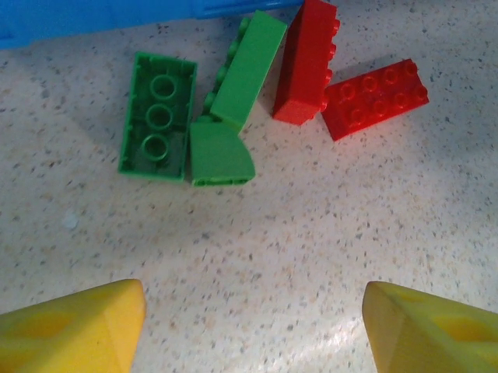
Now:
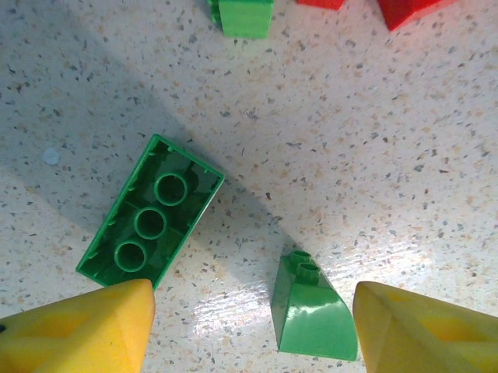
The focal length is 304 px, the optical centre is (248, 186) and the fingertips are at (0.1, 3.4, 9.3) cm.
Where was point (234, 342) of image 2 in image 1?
out of view
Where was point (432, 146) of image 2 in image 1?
[366, 220]
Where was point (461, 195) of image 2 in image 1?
[388, 256]
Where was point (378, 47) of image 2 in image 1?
[327, 151]
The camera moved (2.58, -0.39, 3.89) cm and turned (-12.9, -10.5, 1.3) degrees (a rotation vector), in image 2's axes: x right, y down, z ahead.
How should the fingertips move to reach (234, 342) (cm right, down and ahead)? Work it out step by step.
In image 1: out of view, so can't triangulate
Estimated depth ≈ 14.9 cm
Right of the camera = (x − centre x) × depth / focal length = (234 − 248) × 14.9 / 304 = -0.7 cm
Down from the camera = (y − centre y) × depth / focal length = (342 − 186) × 14.9 / 304 = 7.6 cm
Offset = (right, down, depth) − fingertips = (-0.7, 7.6, 14.9) − (0.1, 3.4, 9.3) = (-0.8, 4.2, 5.6) cm
Between the fingers? no
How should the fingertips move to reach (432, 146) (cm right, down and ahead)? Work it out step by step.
In image 1: (366, 220)
Lens distortion: small
With the camera's turn undone = (366, 220) rotated by (12.9, 10.5, -1.3) degrees = (436, 147)
Disparity in x = 436 − 432 = 4 px, too small to triangulate
Estimated depth ≈ 14.0 cm
Right of the camera = (x − centre x) × depth / focal length = (432 − 248) × 14.0 / 304 = 8.5 cm
Down from the camera = (y − centre y) × depth / focal length = (146 − 186) × 14.0 / 304 = -1.8 cm
Offset = (right, down, depth) − fingertips = (8.5, -1.8, 14.0) − (0.1, 3.4, 9.3) = (8.4, -5.2, 4.7) cm
Between the fingers? no
